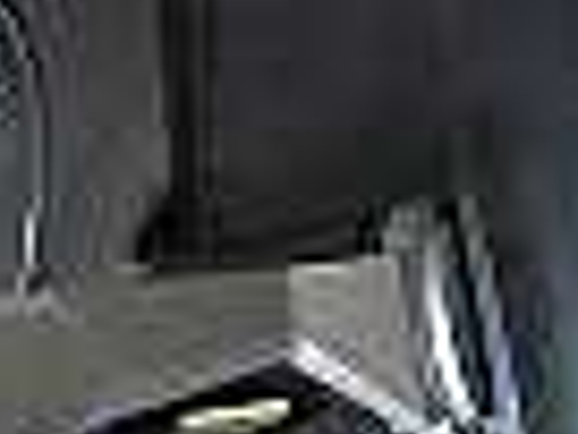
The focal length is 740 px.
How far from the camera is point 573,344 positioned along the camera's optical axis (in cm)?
37.2

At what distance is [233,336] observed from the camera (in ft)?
0.735

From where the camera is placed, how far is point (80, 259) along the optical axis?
529mm

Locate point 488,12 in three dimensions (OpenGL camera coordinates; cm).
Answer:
(11.5, 11.7, -42.2)

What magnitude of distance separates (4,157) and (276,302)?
391mm

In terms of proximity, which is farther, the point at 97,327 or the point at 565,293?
the point at 565,293

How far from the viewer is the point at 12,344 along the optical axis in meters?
0.153

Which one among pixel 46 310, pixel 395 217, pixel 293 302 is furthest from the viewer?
pixel 395 217

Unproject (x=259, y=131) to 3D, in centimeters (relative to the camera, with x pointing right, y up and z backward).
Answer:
(-1.9, 5.7, -51.3)

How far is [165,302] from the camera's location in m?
0.200

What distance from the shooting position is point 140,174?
0.516 m

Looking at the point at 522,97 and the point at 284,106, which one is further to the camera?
the point at 284,106

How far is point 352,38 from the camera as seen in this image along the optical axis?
49.6cm

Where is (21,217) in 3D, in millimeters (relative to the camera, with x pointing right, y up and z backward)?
(-191, -1, -560)

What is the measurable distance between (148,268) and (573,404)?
238 mm

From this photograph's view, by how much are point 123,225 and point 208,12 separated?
16.9 centimetres

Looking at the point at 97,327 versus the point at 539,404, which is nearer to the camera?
the point at 97,327

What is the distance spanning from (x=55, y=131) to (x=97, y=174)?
5.2cm

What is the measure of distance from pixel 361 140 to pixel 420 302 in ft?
0.576

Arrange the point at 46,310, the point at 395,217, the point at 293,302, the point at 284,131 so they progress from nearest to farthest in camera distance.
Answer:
the point at 46,310 → the point at 293,302 → the point at 395,217 → the point at 284,131

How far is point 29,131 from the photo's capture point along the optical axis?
1.855 ft

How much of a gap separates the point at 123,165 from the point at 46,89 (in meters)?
0.093

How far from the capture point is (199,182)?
0.518 m
